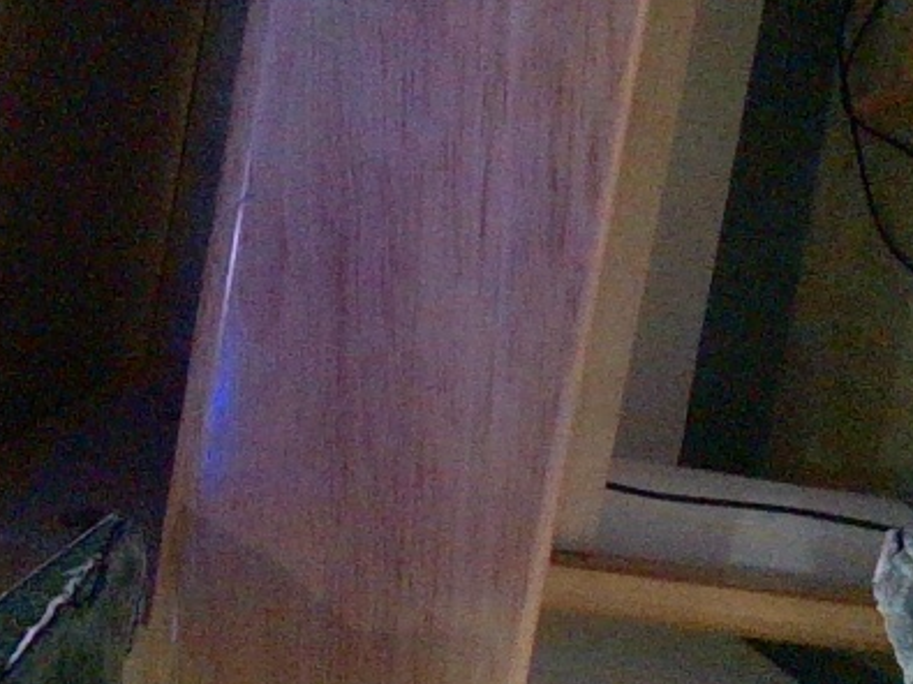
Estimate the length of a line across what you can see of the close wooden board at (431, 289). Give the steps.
Actual size ≈ 4.3 cm
Edges: (210, 252), (591, 316)
Size in the image = √((591 - 210)² + (316 - 252)²) = 386 px
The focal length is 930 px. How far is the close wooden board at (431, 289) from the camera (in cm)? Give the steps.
Depth = focal length · actual size / size in the image = 930 · 4.3 / 386 = 10.4 cm
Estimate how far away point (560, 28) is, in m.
0.10
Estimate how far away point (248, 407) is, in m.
0.10
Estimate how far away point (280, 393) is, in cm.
10.4
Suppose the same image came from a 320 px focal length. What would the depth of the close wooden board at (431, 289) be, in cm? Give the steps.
Depth = focal length · actual size / size in the image = 320 · 4.3 / 386 = 3.6 cm
